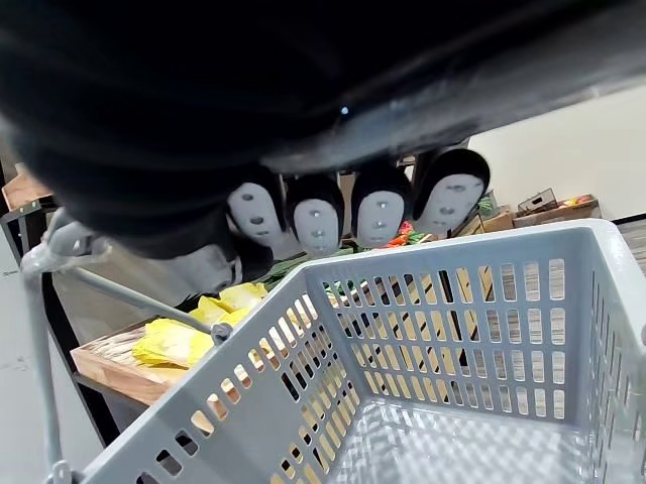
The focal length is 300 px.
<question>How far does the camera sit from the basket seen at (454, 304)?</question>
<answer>The depth at the basket seen at (454, 304) is 288mm.</answer>
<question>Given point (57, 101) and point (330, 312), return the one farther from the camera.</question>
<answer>Of the pair point (57, 101) and point (330, 312), the one farther out is point (330, 312).</answer>
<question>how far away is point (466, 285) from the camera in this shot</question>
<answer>The photo places point (466, 285) at a depth of 264mm.</answer>
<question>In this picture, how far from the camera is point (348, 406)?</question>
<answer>The distance between the lens and point (348, 406) is 346mm.</answer>
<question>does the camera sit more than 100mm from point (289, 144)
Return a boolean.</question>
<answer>False</answer>
